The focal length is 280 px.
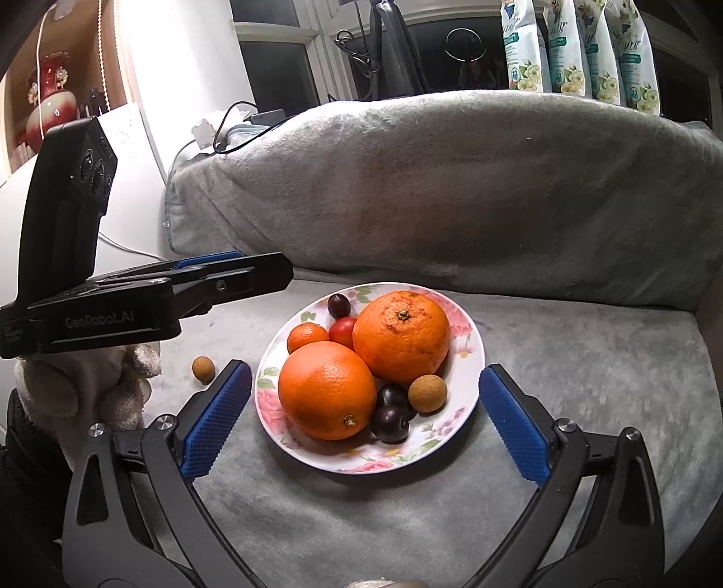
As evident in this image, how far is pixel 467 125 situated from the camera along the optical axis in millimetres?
180

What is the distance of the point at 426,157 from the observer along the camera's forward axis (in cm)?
20.8

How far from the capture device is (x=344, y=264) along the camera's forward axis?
1.080ft

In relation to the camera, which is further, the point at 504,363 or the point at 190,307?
the point at 504,363

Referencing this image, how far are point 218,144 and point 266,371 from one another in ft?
1.116

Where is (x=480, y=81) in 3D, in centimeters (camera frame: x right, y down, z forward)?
(62.5, -109.2, 109.6)

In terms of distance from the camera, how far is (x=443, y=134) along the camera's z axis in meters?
0.192

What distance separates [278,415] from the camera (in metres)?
0.181

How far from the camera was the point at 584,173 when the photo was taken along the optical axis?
156 millimetres

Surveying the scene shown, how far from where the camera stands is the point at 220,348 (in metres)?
0.291

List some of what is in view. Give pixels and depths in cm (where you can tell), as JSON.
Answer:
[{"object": "round white floral-rimmed plate", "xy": [468, 358], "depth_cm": 18.6}, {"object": "red cherry tomato", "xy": [342, 330], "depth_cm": 23.1}, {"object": "small mandarin", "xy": [307, 337]}, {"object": "tan longan", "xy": [427, 394], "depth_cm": 16.3}]

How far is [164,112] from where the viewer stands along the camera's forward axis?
370mm

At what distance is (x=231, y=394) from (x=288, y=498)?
0.118 meters

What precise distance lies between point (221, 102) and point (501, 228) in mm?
644

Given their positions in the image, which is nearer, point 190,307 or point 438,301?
point 190,307

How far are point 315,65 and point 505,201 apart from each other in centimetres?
98.7

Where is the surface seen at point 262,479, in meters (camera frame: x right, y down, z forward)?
(-0.074, 0.143, 0.159)

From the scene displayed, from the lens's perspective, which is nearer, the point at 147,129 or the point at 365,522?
the point at 365,522
